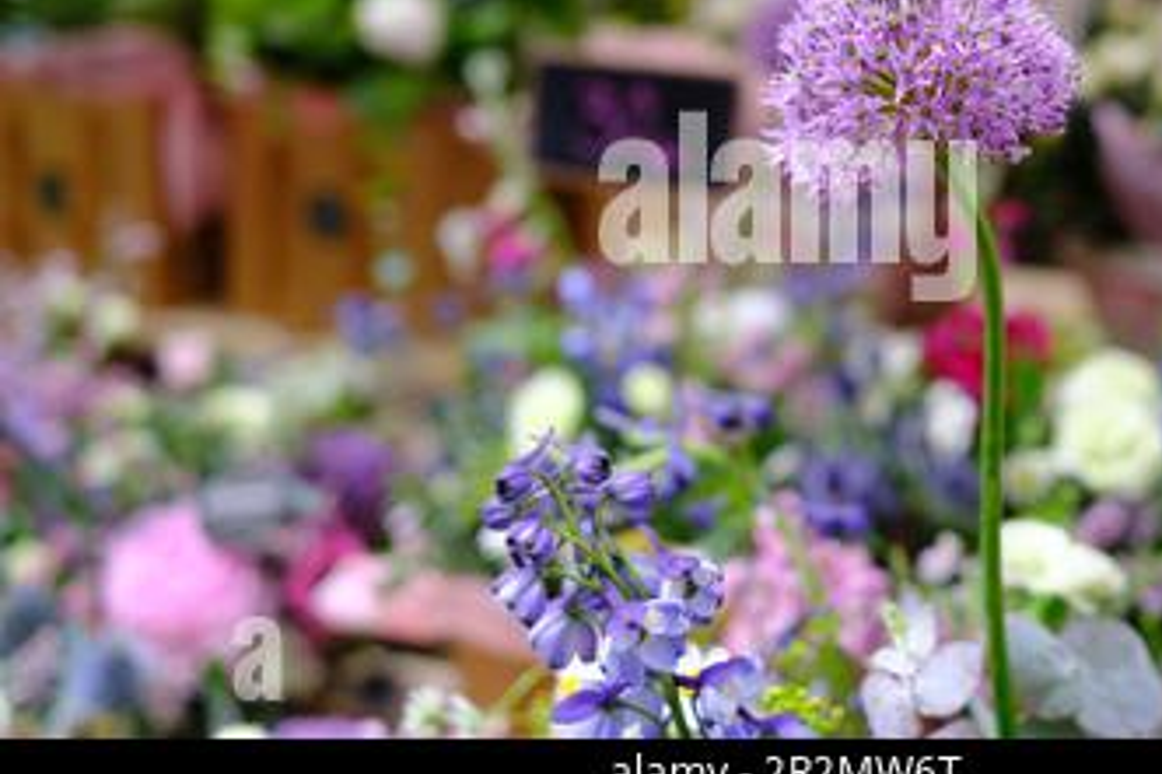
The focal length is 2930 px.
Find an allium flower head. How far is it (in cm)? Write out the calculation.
Location: (915, 57)
Edge pixels: (768, 92), (1055, 29)
Size in the image = sqrt((1055 - 768)**2 + (92 - 29)**2) = 294 px
Actual size ~ 9.8 cm
Distance from the camera = focal length * actual size / size in the image = 2930 * 9.8 / 294 = 97.7 cm
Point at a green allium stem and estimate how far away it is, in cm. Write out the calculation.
Location: (995, 464)
Edge pixels: (953, 176), (1002, 737)
Size in the image = sqrt((1002 - 953)**2 + (737 - 176)**2) = 563 px
Actual size ~ 20.2 cm
Distance from the camera = focal length * actual size / size in the image = 2930 * 20.2 / 563 = 105.1 cm
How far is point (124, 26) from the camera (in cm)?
266.1
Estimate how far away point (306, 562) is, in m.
1.728
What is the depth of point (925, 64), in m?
0.973
